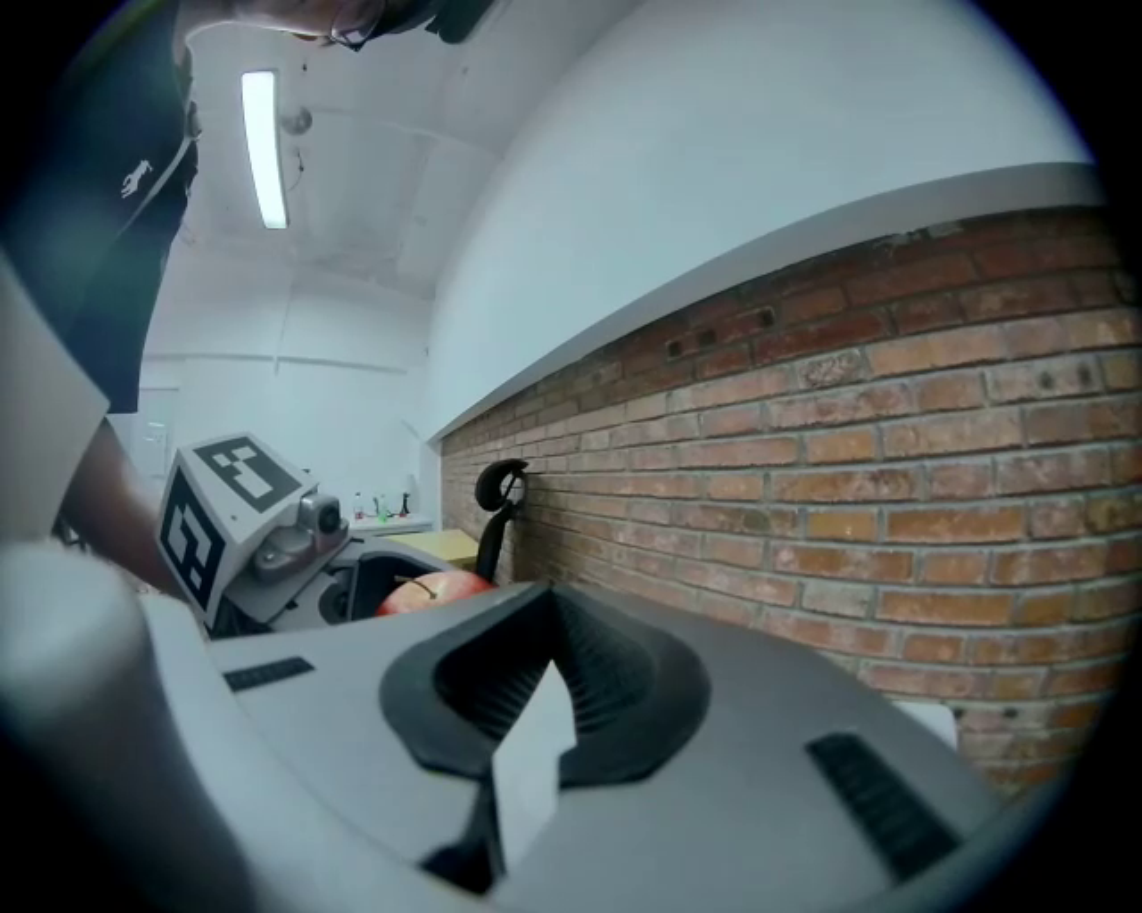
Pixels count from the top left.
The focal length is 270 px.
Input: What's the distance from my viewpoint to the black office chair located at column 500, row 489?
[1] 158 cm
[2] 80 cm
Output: [2] 80 cm
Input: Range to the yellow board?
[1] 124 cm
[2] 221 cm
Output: [1] 124 cm
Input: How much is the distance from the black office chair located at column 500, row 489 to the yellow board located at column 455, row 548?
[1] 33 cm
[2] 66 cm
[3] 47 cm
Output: [2] 66 cm
